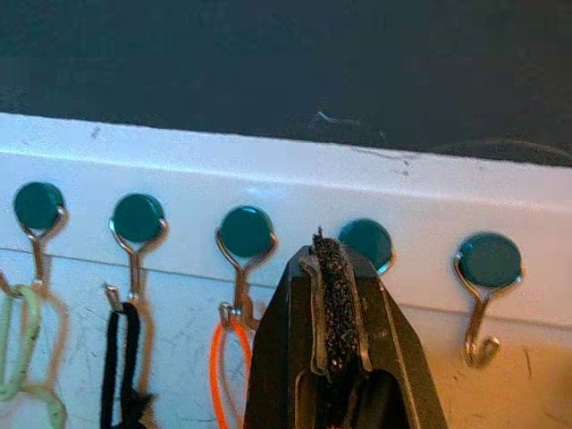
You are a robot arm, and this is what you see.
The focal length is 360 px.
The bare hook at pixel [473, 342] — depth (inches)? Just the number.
4.6
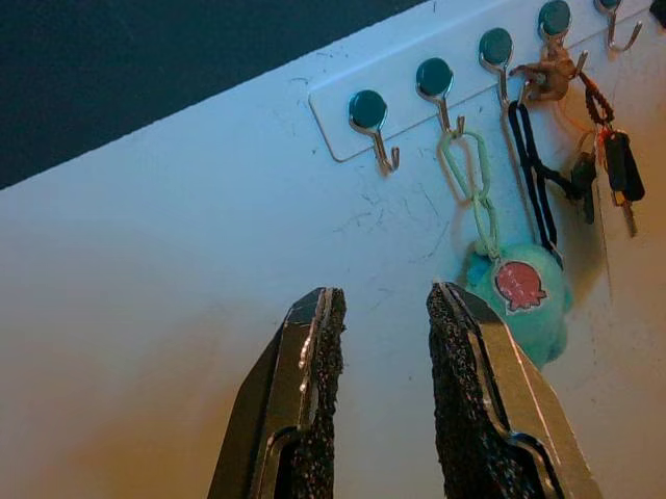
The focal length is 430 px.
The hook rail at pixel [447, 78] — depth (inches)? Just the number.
8.6
